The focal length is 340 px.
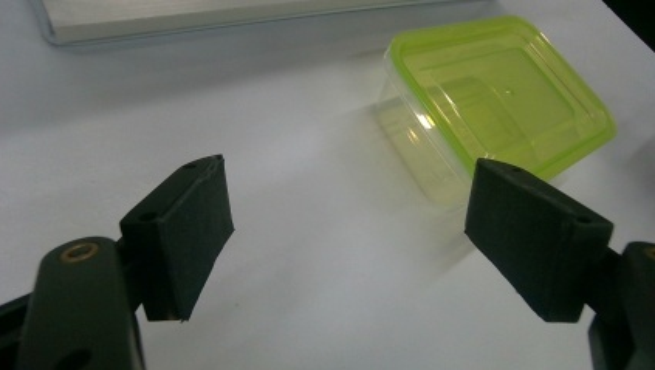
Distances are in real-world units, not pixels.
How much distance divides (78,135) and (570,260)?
0.19 meters

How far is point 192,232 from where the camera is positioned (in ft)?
0.27

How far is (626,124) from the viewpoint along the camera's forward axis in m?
0.34

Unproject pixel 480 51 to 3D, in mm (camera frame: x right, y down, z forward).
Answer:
(105, -92, 230)

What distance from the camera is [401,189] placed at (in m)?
0.21

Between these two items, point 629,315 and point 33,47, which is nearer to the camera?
point 629,315

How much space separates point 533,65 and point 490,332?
0.616 ft

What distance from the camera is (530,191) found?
8.4 cm

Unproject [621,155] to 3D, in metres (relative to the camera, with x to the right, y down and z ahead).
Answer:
(0.276, -0.028, 0.313)

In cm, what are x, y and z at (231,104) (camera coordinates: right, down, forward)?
(-5.5, -4.6, 19.2)

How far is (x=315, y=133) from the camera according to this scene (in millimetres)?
203

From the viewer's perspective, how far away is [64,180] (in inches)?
5.75

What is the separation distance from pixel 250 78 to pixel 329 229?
105mm

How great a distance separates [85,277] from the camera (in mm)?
60

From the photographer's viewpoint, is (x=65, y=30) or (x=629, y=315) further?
(x=65, y=30)

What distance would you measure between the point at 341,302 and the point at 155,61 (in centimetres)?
16.5

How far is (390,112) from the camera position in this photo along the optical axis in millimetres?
233

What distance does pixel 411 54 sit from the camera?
0.639 feet

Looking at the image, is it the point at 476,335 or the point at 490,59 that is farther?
the point at 490,59

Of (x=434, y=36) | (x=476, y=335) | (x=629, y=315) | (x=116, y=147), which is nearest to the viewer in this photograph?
(x=629, y=315)

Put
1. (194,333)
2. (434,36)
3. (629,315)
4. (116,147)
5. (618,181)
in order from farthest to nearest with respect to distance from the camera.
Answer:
(618,181) → (434,36) → (116,147) → (194,333) → (629,315)

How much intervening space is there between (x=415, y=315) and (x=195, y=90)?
17.1 cm

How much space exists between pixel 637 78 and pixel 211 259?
0.52 meters
